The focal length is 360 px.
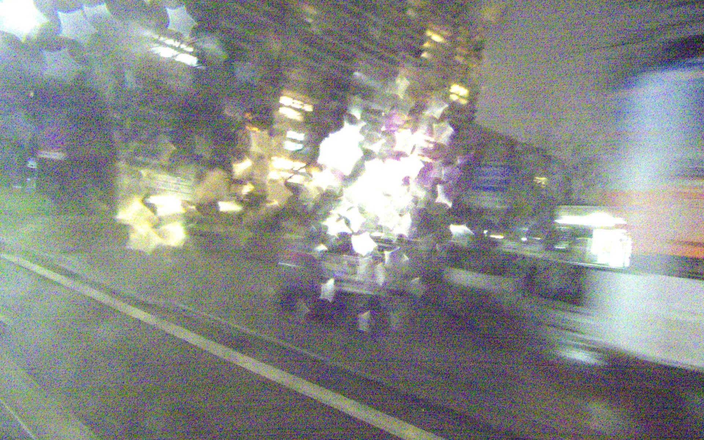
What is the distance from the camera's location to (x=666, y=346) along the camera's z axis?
4349 millimetres

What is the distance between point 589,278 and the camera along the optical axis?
13.2 metres

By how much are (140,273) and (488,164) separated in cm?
761

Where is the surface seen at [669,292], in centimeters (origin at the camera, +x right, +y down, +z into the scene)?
(382, 72, 437)

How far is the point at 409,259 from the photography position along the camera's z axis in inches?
464

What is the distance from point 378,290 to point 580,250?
21.4 m

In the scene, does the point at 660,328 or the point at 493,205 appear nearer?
the point at 660,328

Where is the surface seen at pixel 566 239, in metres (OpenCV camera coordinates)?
(13.21, 0.55, 22.48)

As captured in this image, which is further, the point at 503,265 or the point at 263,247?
the point at 263,247

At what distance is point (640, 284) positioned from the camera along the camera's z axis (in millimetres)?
4604

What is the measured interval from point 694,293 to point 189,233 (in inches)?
665

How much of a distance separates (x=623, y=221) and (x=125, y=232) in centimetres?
1401

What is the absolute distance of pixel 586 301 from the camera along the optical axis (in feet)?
36.9

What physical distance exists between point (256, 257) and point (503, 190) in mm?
7534

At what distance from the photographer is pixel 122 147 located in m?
13.3

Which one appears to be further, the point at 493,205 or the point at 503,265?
the point at 503,265

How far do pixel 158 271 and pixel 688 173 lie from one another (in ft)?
30.0

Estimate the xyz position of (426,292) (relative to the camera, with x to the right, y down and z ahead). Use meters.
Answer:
(1.84, 1.52, 9.14)

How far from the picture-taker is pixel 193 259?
33.1ft

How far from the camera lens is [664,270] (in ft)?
14.5

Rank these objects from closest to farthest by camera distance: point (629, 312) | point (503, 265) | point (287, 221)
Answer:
point (629, 312), point (503, 265), point (287, 221)

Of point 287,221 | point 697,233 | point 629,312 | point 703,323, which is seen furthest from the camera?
point 287,221

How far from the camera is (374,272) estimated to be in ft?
18.8
